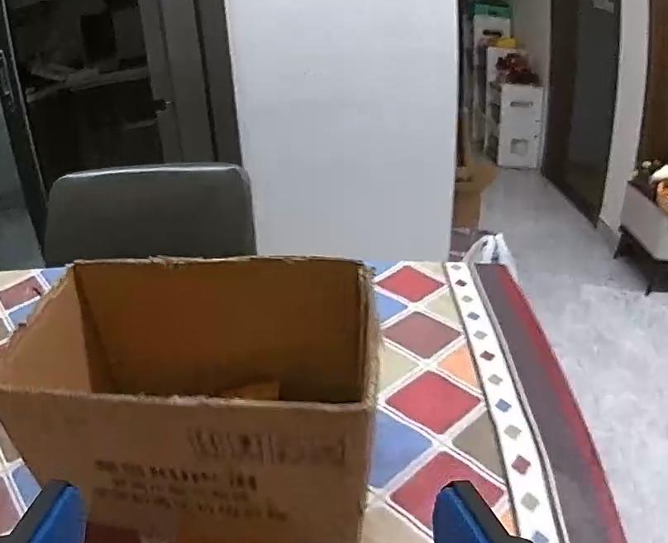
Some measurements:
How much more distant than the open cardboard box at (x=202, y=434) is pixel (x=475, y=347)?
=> ~10.7 inches
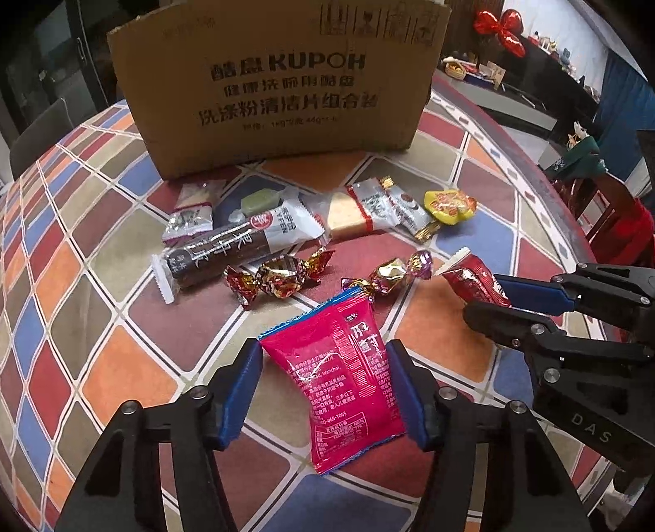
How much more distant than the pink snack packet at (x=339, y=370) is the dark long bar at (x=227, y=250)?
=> ~1.5 inches
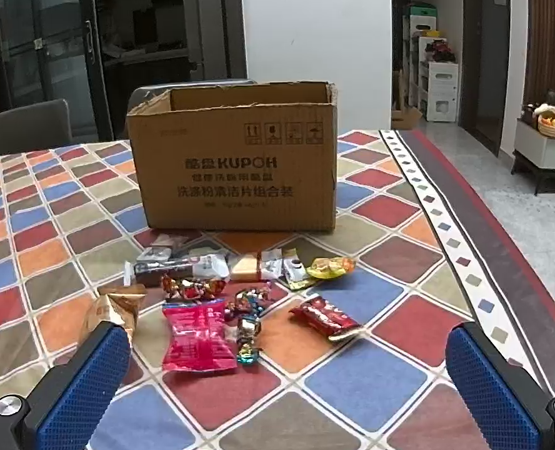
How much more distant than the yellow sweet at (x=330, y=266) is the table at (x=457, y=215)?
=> ~3.7 inches
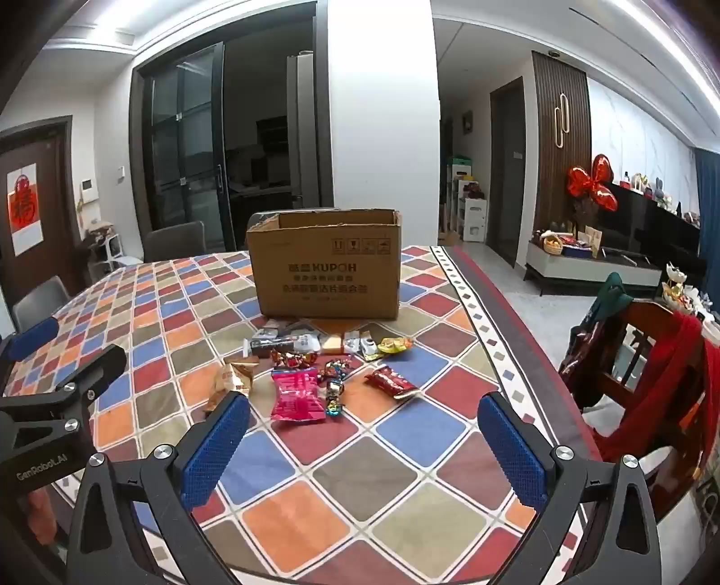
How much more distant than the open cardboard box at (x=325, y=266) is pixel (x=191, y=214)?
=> ~48.4 inches
